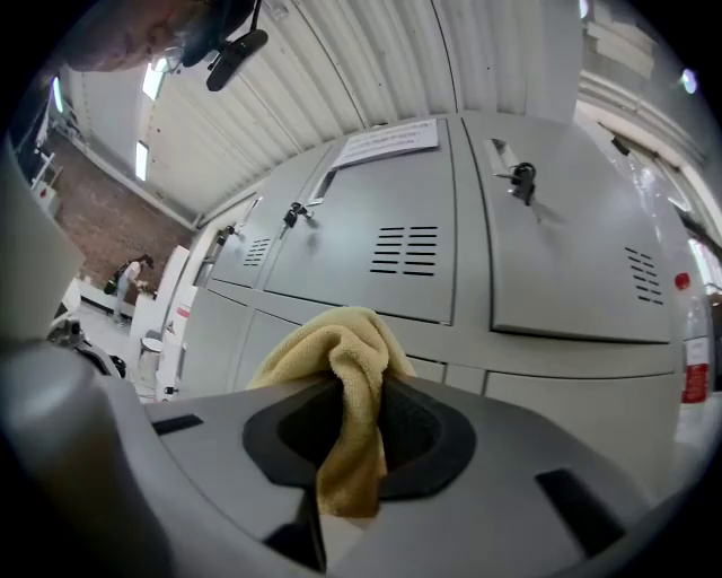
The range from the camera to the cloth @ column 360, row 391 is 8.6 centimetres.
The distance between the camera and the spot at column 469, row 259 comes out to 14.3 centimetres.
The spot at column 274, row 148 is at a depth of 144.2 centimetres.
